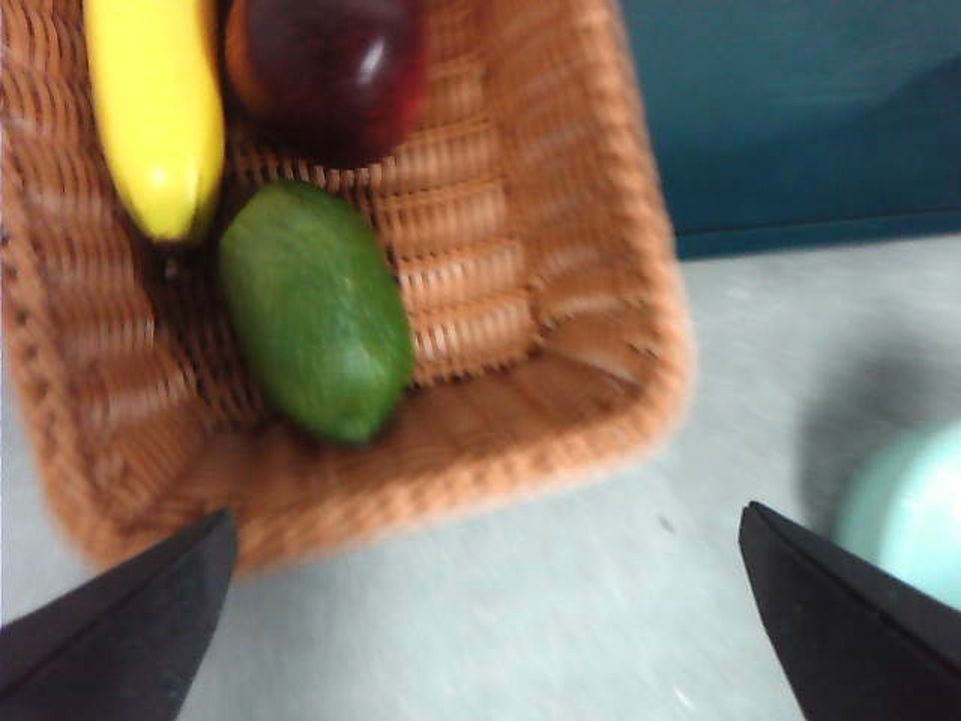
[request] Does the end effector need a leftward or rightward shift to align with the avocado?
[reply] Left
[request] Determine how far the end effector tips are from the wicker basket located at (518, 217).
[reply] 0.165 meters
[request] How far must the end effector travel sideways and vertically to aim directly at the banana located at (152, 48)?
[reply] Left 0.103 meters, then up 0.087 meters
[request] Work out how far the avocado is from the camera's viewpoint.
[reply] 0.197 meters
